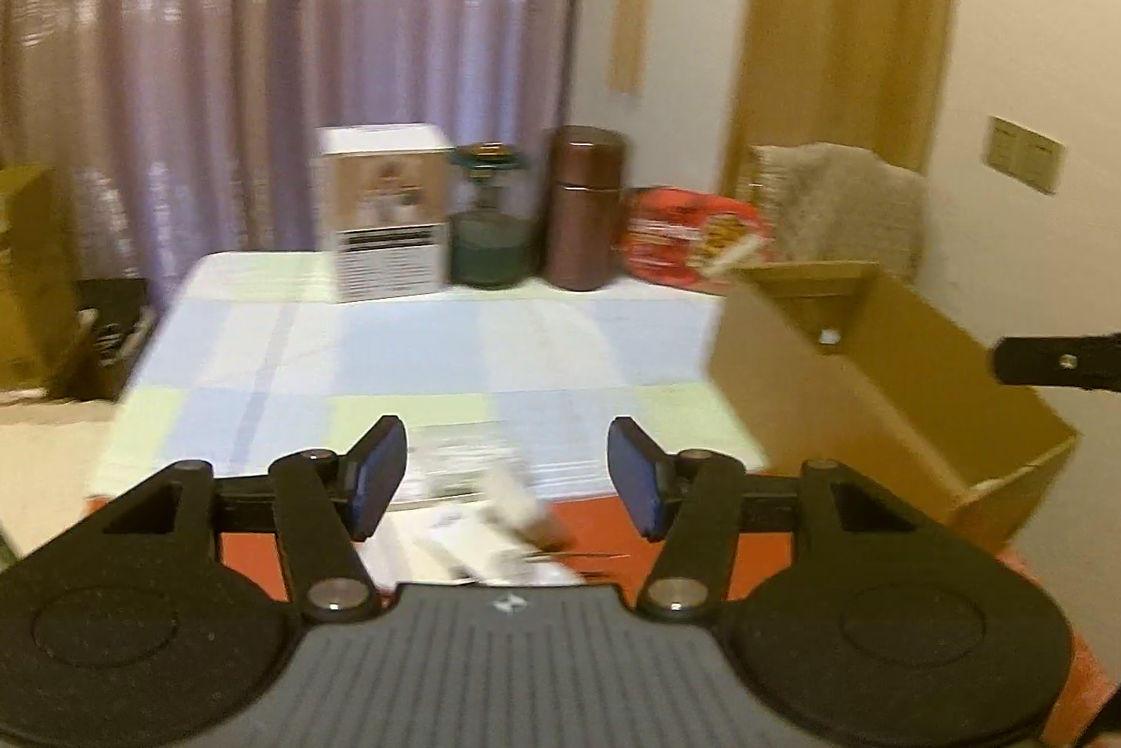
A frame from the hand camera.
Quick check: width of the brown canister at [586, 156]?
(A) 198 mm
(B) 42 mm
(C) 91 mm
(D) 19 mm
C
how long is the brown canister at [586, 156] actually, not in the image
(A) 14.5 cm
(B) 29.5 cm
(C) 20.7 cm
C
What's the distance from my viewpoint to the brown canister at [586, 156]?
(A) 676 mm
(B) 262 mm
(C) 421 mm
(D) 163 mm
A
